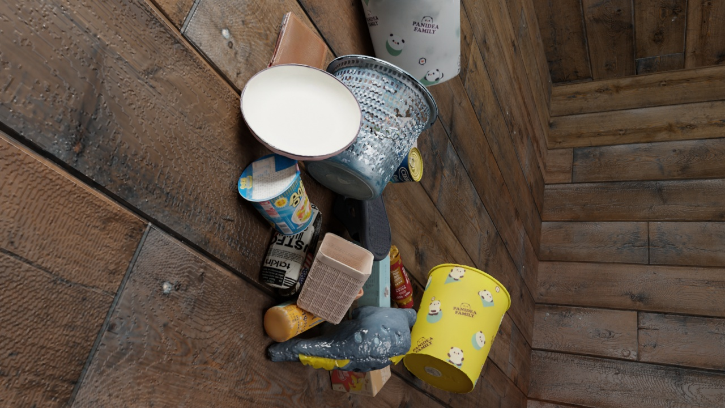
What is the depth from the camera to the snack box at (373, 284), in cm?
108.1
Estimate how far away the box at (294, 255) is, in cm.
88.3
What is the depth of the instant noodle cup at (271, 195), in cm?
82.1
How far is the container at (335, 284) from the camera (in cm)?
85.3
